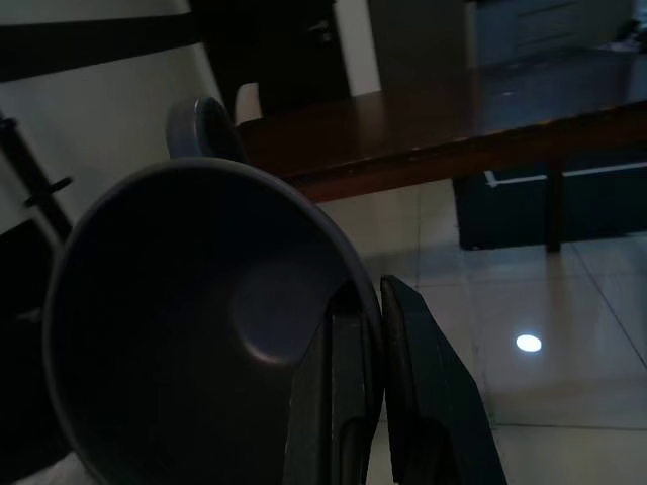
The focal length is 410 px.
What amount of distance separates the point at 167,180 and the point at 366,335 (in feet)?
0.184

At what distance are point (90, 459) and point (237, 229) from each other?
0.221 feet

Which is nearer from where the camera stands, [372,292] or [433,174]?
[372,292]

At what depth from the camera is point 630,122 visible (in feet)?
1.799

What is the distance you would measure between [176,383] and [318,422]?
3.34 inches

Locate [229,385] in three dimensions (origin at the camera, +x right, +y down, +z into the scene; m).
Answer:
(-0.032, 0.049, 0.138)

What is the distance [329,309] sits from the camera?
0.086 m

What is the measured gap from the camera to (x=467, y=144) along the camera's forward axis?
1.929 feet

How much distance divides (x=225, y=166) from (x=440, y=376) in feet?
0.193

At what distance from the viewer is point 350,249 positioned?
0.297ft

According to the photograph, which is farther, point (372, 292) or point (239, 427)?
point (239, 427)

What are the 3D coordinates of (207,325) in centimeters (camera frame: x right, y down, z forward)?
(-4.1, 3.1, 14.4)

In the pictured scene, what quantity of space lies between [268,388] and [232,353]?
0.060ft

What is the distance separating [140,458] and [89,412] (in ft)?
0.058

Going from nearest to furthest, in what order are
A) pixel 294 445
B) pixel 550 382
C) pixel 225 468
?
1. pixel 294 445
2. pixel 225 468
3. pixel 550 382

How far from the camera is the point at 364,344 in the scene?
7.6 cm

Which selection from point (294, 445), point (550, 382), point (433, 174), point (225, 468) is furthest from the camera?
point (550, 382)

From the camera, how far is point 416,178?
0.617m

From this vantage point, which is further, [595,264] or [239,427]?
[595,264]

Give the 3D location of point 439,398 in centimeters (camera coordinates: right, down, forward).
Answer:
(1.9, 2.6, 6.8)

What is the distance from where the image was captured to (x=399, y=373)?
2.87 inches

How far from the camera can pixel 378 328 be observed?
0.273 ft

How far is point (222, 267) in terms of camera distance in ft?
0.447
